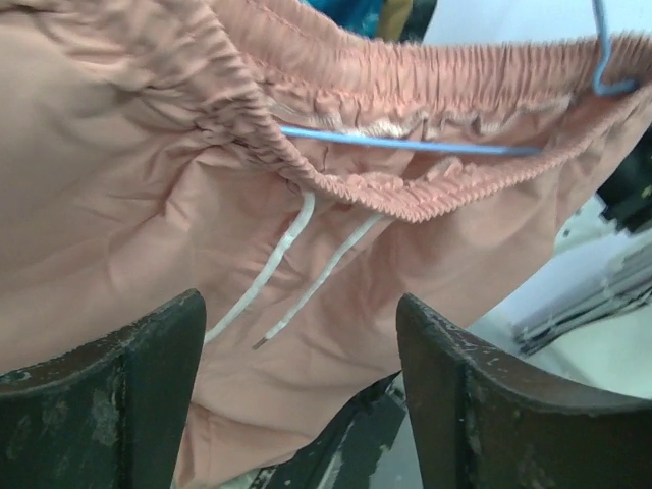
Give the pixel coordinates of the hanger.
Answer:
(408, 144)

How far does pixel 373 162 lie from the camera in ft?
0.723

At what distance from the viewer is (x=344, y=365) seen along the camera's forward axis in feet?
1.212

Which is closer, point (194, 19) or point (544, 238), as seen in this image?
point (194, 19)

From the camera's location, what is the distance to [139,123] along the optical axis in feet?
0.508

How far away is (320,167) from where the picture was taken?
0.213 metres

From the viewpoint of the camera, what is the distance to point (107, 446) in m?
0.079

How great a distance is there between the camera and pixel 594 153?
238 mm

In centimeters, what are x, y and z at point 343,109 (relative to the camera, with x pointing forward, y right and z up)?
(20.3, 0.8, 6.2)

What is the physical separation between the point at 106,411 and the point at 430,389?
0.069m

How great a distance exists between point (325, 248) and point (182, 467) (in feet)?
0.897

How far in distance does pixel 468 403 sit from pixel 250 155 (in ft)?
0.411

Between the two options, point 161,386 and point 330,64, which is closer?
point 161,386

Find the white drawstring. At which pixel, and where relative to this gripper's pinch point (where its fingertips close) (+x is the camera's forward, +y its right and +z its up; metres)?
(270,267), offset (0.085, -0.021, 0.006)

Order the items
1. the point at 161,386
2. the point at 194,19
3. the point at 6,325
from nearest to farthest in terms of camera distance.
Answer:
the point at 161,386
the point at 194,19
the point at 6,325

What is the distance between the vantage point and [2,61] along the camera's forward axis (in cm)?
12.0

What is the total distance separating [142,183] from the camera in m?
0.180

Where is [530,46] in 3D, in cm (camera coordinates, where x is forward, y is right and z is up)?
(21.3, 9.8, 9.5)

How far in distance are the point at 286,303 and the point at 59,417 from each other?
0.780 ft
